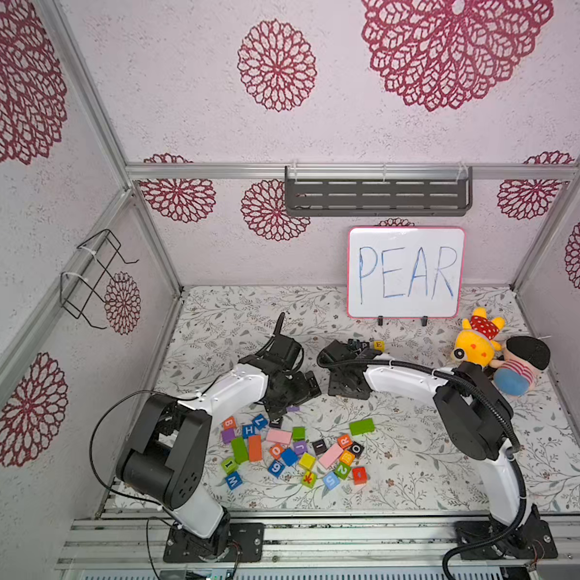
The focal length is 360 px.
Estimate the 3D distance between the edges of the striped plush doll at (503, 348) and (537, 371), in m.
0.099
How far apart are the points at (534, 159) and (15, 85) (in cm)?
114.0
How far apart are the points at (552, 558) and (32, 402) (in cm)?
106.2
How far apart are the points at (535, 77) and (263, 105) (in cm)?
61.5
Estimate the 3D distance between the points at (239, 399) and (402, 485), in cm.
47.0
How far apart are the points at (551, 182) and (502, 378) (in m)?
0.561
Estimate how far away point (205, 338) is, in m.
1.105
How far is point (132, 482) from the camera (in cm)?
46.5
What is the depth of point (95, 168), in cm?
86.0
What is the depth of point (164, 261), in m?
1.162
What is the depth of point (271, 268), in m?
1.223
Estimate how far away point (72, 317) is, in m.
0.715
